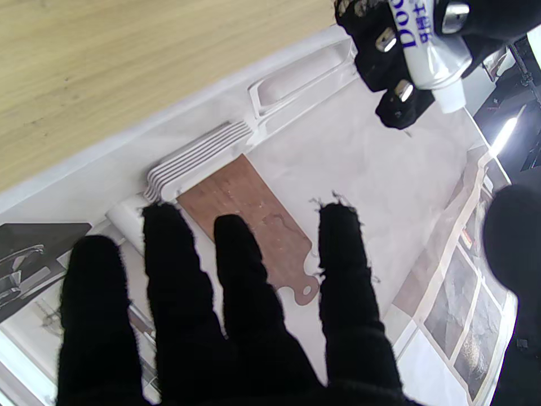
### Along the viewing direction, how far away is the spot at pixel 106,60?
about 31.9 centimetres

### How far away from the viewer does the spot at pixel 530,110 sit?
about 405.1 centimetres

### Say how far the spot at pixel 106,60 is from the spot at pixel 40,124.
about 10.4 centimetres

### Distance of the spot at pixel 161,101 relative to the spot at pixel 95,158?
about 13.8 centimetres

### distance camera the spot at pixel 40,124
about 34.5 centimetres

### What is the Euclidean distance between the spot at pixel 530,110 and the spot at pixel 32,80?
about 552.5 centimetres

